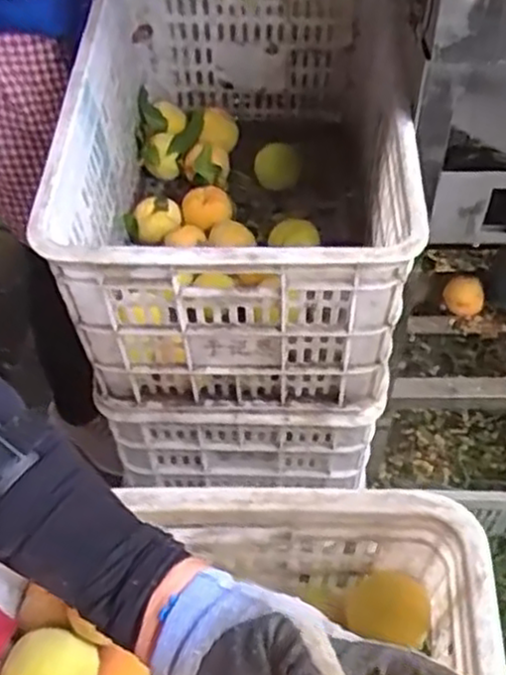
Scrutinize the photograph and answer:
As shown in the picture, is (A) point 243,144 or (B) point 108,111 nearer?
(B) point 108,111

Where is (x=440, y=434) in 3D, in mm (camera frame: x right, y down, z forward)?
(429, 222, 1659)

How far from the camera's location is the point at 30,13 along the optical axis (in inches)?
31.83

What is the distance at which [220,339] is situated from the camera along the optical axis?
76.0 cm

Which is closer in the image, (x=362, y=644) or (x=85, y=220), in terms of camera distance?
(x=362, y=644)

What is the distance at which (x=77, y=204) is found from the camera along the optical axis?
2.492 ft

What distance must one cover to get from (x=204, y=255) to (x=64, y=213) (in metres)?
0.17

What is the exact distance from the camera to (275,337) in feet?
2.44

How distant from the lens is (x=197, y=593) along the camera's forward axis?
382 millimetres

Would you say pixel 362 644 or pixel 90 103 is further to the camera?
pixel 90 103

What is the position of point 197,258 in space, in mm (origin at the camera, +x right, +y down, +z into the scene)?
(-47, -68, 646)

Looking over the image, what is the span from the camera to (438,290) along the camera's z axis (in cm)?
133.4

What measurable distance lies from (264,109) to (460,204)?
365 mm

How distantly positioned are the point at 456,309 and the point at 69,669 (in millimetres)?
930

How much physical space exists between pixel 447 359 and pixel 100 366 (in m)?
1.17

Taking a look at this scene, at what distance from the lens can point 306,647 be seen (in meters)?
0.34

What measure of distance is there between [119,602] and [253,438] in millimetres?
549

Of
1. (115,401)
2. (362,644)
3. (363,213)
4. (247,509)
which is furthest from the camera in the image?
(363,213)

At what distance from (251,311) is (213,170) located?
0.37 metres

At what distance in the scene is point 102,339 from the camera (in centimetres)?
76.3

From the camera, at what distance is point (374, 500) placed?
511 millimetres

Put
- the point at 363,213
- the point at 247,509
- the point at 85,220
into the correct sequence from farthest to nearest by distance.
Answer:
the point at 363,213 > the point at 85,220 > the point at 247,509

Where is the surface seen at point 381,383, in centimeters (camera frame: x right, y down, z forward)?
(15.2, 5.5, 86.3)
